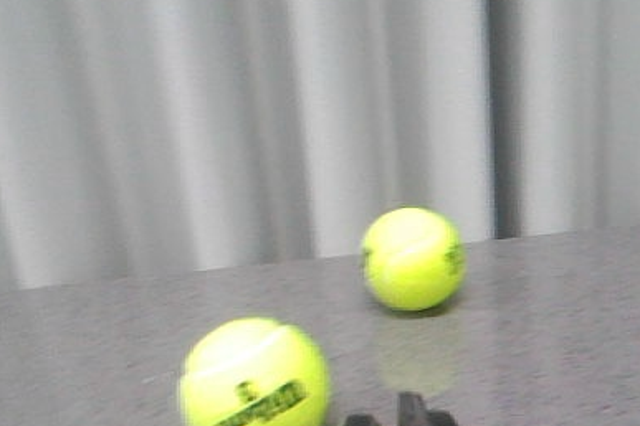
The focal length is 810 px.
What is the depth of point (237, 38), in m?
0.610
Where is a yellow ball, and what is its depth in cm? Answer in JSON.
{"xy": [253, 383], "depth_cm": 35.5}
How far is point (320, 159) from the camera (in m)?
0.631
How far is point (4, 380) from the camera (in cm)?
49.2
